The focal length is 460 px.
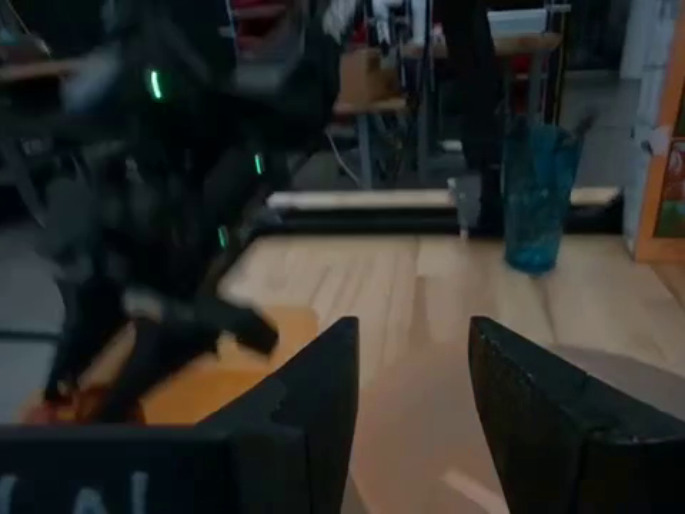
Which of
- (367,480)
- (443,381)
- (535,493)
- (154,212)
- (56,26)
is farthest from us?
(56,26)

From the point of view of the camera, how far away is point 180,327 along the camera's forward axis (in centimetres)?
26.0

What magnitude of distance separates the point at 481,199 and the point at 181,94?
48.8 cm

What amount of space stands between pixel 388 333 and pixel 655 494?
0.421m

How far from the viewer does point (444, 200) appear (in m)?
0.740

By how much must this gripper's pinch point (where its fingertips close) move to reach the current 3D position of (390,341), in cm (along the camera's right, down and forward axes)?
(2.8, 6.3, 34.0)

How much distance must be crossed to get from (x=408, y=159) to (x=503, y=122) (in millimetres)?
2817

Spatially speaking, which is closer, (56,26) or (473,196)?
(473,196)

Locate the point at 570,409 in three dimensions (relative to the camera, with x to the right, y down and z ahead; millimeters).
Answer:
(31, 21, 61)

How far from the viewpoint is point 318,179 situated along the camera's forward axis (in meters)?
3.389

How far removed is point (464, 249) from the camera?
23.96 inches

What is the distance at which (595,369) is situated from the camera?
0.377 meters

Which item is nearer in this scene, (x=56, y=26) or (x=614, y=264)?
(x=614, y=264)

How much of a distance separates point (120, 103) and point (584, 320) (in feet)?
1.416

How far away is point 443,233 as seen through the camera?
65.7 cm

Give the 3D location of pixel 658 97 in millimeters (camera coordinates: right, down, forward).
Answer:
(333, -168, 458)

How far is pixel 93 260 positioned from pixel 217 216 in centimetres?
6.8

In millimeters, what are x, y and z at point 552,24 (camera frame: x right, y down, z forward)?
(1035, -1143, 2191)

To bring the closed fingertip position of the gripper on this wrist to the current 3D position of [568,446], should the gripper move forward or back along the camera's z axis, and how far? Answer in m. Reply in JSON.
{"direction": "back", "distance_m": 0.049}

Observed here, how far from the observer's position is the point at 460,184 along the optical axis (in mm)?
737

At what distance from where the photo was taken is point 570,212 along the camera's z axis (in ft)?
2.046

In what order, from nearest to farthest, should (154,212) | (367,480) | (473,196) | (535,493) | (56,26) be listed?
(535,493)
(154,212)
(367,480)
(473,196)
(56,26)

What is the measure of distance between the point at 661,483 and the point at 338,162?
3.597 metres

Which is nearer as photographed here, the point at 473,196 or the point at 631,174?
the point at 631,174

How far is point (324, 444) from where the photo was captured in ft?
0.226

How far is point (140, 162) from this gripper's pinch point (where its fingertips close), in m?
0.208

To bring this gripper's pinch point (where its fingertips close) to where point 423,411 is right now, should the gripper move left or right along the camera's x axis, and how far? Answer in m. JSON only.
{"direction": "right", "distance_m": 0.043}
